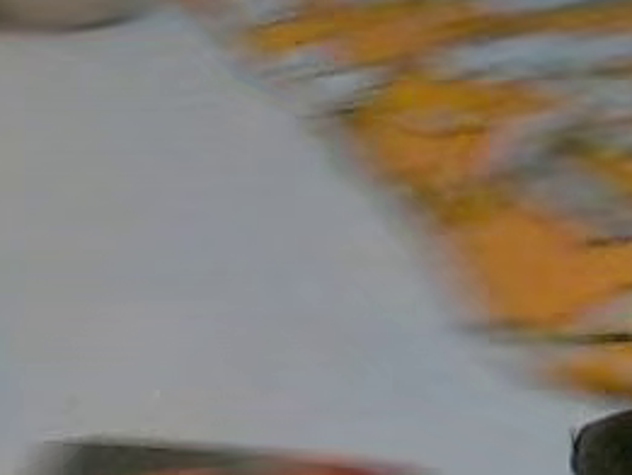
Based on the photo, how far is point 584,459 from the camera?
106 mm

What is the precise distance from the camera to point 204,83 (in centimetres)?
89.2

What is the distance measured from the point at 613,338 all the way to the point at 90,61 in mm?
612

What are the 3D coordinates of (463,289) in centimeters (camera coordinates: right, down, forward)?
(7.6, 2.9, 53.4)

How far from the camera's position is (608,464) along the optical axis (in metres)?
0.100

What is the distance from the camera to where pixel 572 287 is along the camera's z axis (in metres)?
0.533

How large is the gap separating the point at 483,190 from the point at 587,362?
7.58 inches

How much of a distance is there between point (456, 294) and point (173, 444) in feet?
0.644

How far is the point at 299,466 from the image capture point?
0.397 m

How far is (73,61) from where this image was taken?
0.934 m

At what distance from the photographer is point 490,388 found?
0.463 m

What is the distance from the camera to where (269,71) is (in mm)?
917

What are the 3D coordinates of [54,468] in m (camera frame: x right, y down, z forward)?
(-0.106, 0.094, 0.388)

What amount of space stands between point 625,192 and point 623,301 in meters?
0.140

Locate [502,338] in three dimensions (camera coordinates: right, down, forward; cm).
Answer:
(9.0, 5.0, 49.8)

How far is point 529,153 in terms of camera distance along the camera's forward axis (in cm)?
69.6

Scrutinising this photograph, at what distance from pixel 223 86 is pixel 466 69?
0.212m
